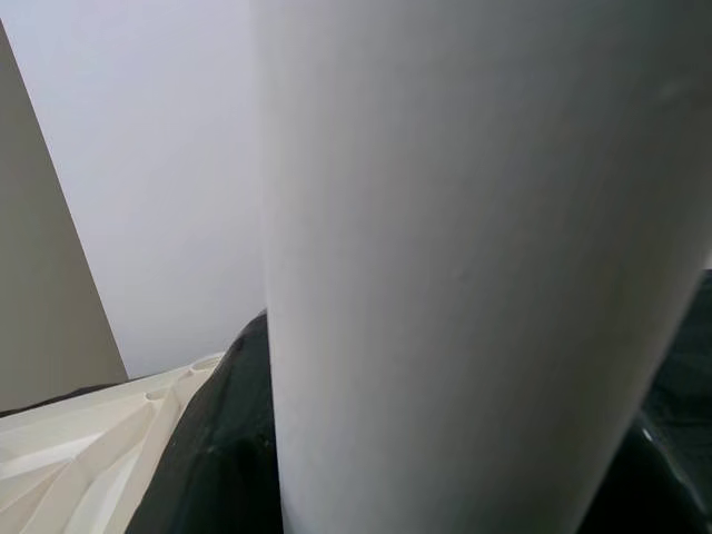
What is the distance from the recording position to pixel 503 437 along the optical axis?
0.177 ft

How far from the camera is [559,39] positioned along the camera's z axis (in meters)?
0.038

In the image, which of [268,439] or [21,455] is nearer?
[268,439]

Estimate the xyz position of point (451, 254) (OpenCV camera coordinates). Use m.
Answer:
(0.010, -0.001, 0.046)

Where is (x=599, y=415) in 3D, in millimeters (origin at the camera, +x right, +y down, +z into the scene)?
(31, 20, 57)

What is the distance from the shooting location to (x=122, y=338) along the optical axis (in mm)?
686

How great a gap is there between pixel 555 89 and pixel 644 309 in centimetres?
2.8

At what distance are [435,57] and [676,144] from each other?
0.024m

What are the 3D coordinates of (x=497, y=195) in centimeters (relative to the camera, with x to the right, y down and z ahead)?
(1.4, -0.6, 4.3)

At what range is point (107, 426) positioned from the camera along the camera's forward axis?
0.519 m

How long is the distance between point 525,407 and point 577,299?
15 millimetres

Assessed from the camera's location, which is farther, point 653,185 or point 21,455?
point 21,455

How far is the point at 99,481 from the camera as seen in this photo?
0.416 m

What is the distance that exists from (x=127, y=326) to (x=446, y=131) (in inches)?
29.27

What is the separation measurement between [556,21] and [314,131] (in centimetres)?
2.4

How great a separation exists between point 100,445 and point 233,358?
19.70 inches

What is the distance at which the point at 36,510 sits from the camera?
1.275ft

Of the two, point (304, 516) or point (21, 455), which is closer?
point (304, 516)

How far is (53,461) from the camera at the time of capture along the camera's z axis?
0.482 metres

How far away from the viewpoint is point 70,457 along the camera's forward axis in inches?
18.31

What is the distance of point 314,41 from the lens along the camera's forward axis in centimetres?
4.3
